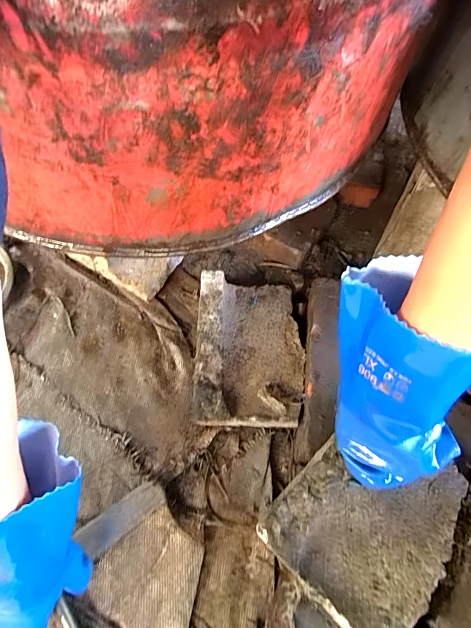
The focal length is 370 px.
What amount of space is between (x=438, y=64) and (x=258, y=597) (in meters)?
0.564

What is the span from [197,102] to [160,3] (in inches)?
1.99

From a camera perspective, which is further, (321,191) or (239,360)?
(239,360)

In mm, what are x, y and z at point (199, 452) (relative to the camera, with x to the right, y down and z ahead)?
(-43, 165, 439)

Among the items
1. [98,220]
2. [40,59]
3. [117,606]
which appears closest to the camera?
[40,59]

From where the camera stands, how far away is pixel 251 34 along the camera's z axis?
0.619ft

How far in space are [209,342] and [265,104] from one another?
11.17 inches

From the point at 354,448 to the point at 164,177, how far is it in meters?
0.273

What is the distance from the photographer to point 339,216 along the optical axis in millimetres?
582

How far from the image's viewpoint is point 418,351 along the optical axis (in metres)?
0.242

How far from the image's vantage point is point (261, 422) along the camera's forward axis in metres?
0.421

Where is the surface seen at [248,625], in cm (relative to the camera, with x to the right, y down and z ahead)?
(1.3, 31.4, 37.3)

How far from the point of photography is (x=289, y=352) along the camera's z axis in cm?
46.6

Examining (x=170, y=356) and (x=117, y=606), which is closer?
(x=117, y=606)

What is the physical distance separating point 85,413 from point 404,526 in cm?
37.1

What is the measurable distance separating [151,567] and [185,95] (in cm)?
43.5

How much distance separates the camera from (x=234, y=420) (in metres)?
0.425

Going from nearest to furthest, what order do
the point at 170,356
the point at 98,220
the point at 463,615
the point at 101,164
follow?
the point at 101,164, the point at 98,220, the point at 463,615, the point at 170,356

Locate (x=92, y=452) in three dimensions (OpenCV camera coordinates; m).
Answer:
(-0.171, 0.165, 0.440)

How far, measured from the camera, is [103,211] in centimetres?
28.4

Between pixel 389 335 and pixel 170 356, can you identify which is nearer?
pixel 389 335

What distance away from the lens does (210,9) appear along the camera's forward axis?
0.573 feet

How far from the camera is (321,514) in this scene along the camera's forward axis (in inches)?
13.38
